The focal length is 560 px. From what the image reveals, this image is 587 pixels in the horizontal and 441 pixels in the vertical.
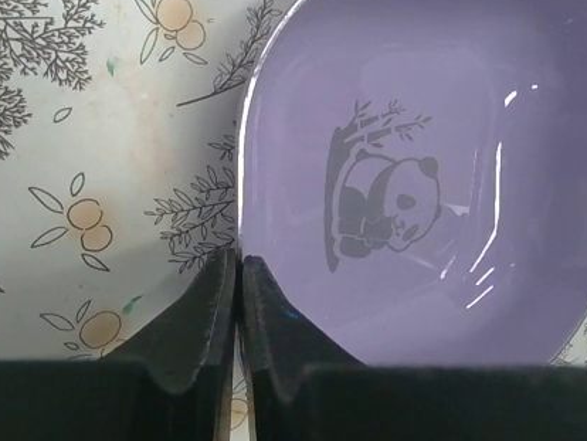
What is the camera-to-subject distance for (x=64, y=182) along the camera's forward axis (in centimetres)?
14.7

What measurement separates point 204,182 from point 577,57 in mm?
133

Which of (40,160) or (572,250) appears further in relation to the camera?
(572,250)

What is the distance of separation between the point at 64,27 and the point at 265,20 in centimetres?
5.7

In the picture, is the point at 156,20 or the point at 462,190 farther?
the point at 462,190

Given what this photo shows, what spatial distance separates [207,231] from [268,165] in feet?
0.09

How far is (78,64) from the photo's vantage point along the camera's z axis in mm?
140

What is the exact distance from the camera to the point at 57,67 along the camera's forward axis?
0.451ft

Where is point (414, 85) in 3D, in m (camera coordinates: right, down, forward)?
(0.040, -0.045, 0.189)

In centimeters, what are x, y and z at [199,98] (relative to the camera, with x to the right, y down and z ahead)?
(-2.7, -3.5, 15.8)

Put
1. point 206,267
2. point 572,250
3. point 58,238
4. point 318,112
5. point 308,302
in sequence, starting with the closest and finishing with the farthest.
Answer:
point 206,267, point 58,238, point 318,112, point 308,302, point 572,250

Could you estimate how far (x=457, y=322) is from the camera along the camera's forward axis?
8.73 inches

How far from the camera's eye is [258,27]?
16.0 cm

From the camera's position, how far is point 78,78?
0.14 metres

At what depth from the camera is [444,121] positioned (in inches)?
7.87

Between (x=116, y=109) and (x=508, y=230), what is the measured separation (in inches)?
6.13

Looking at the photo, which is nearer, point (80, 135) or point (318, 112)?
point (80, 135)

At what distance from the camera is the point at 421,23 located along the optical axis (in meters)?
0.18

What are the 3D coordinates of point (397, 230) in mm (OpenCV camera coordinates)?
(37, 3, 206)

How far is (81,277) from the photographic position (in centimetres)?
15.7

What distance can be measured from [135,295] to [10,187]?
4.9 centimetres

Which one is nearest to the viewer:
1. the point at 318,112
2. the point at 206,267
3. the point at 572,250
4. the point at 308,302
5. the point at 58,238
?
the point at 206,267
